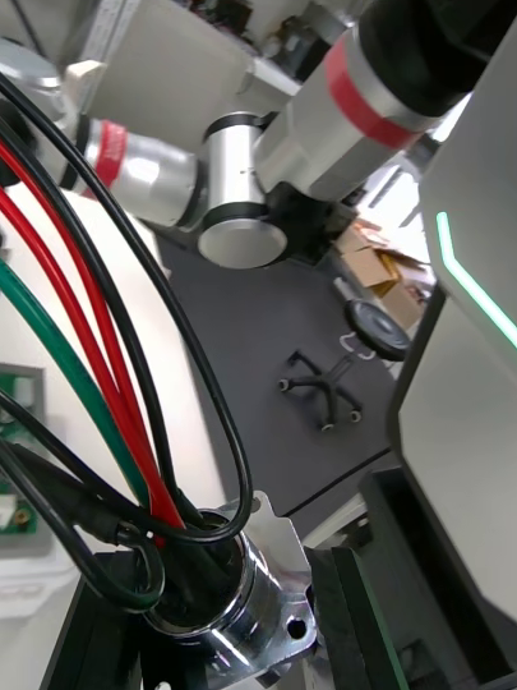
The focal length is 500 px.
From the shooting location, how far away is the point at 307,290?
2961mm

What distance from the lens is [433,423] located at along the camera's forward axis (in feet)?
0.792

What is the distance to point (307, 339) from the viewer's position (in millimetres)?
2569

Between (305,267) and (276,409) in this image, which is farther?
(305,267)

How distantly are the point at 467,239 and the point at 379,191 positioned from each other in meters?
3.398

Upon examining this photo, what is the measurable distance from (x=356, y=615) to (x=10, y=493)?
309mm

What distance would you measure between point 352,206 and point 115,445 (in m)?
3.040

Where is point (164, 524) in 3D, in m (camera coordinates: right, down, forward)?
(-0.017, 0.033, 0.091)

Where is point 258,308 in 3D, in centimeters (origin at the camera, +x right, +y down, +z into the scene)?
(-0.2, -18.1, 249.6)

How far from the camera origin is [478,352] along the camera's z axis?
21.2cm

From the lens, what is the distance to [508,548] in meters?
0.211

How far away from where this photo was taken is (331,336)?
2729 mm

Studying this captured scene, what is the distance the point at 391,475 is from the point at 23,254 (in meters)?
0.622

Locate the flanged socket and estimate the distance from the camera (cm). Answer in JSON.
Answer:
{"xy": [227, 625], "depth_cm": 9.3}

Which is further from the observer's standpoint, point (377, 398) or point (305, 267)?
point (305, 267)

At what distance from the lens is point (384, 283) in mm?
3087

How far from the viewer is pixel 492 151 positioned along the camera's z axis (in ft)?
0.609

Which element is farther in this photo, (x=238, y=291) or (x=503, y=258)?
(x=238, y=291)
